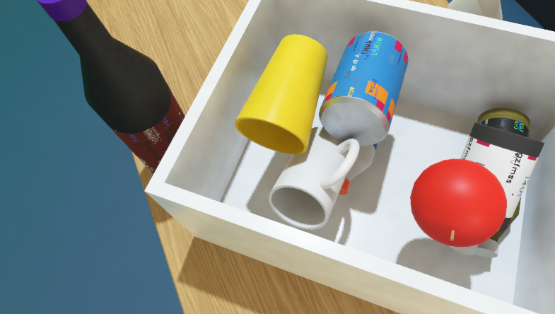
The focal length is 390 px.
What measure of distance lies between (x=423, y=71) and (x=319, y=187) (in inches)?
9.30

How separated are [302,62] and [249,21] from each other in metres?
0.09

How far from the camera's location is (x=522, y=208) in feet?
1.60

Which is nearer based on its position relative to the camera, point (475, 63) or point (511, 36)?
point (511, 36)

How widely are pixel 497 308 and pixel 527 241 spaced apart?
208mm

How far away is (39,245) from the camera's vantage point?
1.39 meters

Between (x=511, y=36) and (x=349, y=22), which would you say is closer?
(x=511, y=36)

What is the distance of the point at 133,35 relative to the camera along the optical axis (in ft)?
2.18

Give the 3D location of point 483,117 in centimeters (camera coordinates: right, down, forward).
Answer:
(26.9, -5.1, 50.0)

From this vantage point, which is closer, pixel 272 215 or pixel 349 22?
pixel 349 22

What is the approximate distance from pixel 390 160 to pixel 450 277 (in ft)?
0.54

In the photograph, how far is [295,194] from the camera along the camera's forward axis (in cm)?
44.6

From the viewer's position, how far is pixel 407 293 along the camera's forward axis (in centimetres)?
33.3

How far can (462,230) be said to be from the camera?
0.33 metres

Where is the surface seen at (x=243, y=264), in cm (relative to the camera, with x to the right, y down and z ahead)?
(-4.2, 13.5, 48.8)

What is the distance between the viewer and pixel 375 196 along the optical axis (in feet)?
1.67

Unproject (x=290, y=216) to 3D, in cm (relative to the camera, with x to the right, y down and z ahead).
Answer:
(1.4, 6.5, 42.7)

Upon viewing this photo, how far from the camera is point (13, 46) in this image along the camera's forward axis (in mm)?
1799

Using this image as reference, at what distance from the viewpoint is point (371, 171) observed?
0.53 metres

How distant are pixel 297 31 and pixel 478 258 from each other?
1.210 ft

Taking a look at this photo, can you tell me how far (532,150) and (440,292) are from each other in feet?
0.58
